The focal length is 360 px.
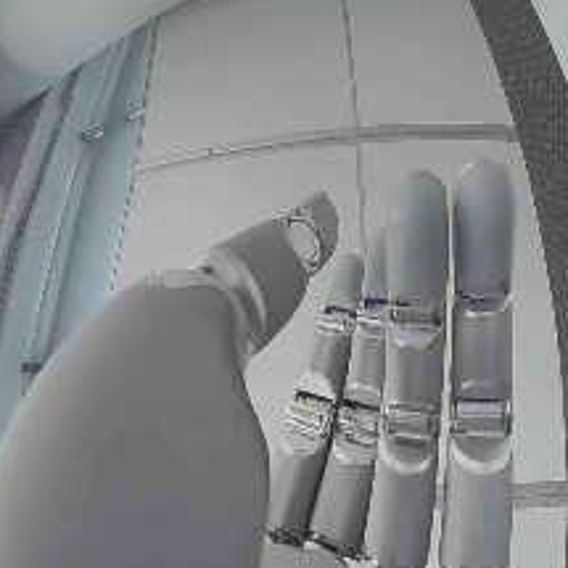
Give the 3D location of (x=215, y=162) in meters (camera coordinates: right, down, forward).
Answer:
(-0.243, -0.356, 1.269)

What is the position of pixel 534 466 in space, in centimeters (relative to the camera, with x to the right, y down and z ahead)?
(66.6, 35.4, 77.0)

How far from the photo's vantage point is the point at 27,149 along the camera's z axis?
155.0 cm

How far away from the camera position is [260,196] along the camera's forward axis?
46.26 inches

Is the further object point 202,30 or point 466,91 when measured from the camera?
point 202,30

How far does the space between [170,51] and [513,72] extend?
65.56 inches

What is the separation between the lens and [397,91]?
121.9 centimetres

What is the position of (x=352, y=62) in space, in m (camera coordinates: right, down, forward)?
(0.274, -0.684, 1.303)

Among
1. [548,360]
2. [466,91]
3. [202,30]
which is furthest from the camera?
[202,30]

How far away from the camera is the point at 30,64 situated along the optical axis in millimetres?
1297

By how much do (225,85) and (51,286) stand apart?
1.25 m

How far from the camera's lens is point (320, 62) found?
1.33 m

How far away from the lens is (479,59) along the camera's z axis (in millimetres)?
1204

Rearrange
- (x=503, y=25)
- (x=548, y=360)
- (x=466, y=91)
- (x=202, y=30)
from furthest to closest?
1. (x=202, y=30)
2. (x=466, y=91)
3. (x=548, y=360)
4. (x=503, y=25)

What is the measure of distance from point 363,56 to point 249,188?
630mm

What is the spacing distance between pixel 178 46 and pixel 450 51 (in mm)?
1210

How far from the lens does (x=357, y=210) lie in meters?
1.09

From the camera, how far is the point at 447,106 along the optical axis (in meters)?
1.16

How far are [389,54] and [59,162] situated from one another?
177.1 cm

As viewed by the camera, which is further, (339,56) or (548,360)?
(339,56)

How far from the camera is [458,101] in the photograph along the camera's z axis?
1157mm

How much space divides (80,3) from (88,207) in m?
0.93

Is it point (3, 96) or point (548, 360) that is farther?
point (3, 96)
